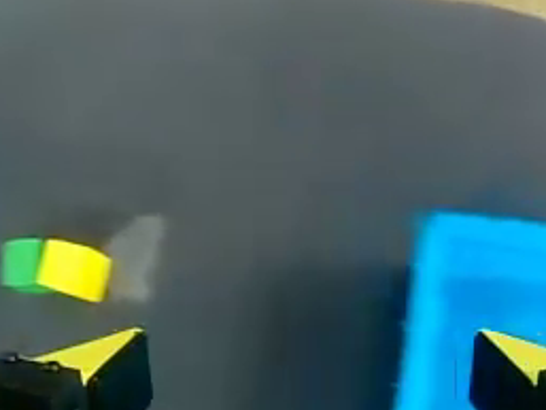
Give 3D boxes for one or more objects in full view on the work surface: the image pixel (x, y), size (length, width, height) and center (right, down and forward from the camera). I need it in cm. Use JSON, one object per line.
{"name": "yellow cube", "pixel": [69, 268], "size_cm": [3.8, 3.1, 3.1], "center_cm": [-12.5, 4.3, 26.4]}

